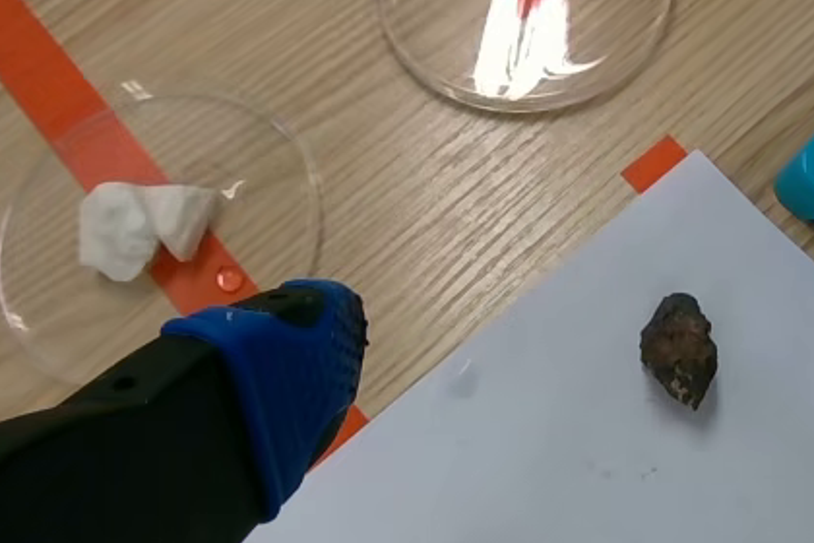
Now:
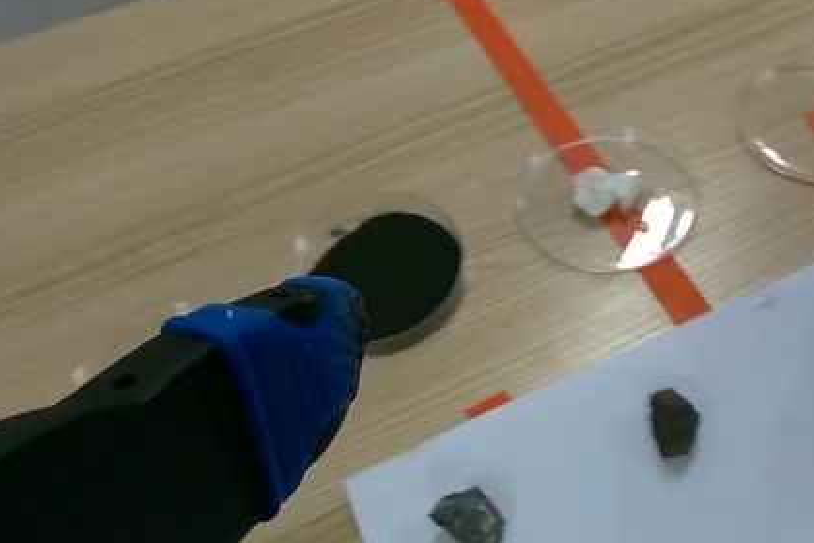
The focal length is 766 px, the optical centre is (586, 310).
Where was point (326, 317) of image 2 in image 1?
on the gripper
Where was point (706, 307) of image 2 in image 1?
[355, 419]
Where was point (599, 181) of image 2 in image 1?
[114, 216]
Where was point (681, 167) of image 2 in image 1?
[287, 132]
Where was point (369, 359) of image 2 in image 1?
out of view
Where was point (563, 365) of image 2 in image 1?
out of view
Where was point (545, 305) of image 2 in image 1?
hidden
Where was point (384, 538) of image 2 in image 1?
out of view
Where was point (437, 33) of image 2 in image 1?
out of view
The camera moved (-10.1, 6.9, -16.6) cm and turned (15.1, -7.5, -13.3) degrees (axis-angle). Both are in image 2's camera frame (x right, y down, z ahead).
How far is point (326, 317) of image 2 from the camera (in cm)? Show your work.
In image 1: it moves with the camera, so can't triangulate
Estimated depth ≈ 10.4 cm
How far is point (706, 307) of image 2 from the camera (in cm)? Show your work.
In image 1: (355, 419)
Lens distortion: small
Without the rotation = (355, 419) rotated by (-15.1, 7.5, 13.3) degrees = (406, 581)
Shift in x = 406 - 706 = -300 px
Pixels from centre = 406 - 586 = -180 px
Depth = (focal length · move right - pixels from centre · move ahead) / shift = (766 · (-10.1) - (-180) · (-16.6)) / (-300) = (-7736.6 - 2988) / (-300) = -10724.6 / (-300) = 35.7 cm
